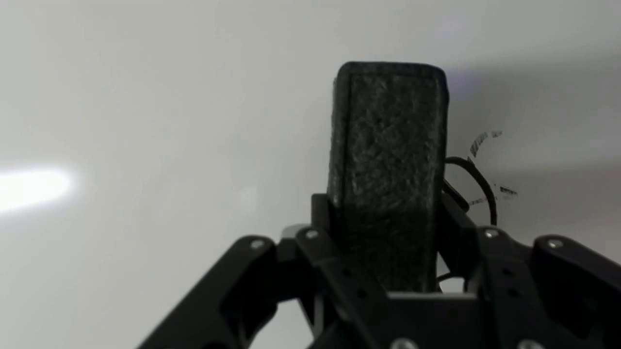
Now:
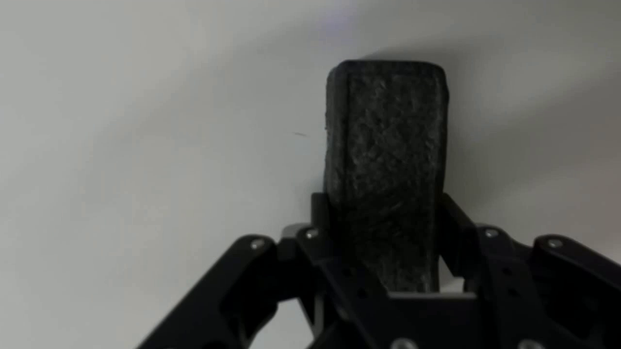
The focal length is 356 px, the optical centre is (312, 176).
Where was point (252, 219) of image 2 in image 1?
hidden
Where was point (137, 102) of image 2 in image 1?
hidden
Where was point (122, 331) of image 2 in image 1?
hidden
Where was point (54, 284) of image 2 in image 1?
hidden
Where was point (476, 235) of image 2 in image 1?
on the gripper
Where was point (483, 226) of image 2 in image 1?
on the gripper
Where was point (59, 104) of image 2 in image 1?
hidden
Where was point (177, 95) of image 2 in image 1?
hidden
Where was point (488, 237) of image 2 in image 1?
on the gripper
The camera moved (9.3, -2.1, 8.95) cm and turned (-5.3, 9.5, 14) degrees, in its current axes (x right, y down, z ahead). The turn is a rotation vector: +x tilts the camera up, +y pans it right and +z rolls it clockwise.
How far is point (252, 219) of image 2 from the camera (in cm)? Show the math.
Same point in image 1: hidden, so can't triangulate
Depth by eye ≈ 17.7 cm
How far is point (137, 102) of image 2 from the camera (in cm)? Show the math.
Same point in image 1: hidden, so can't triangulate
Depth by eye ≈ 16.0 cm
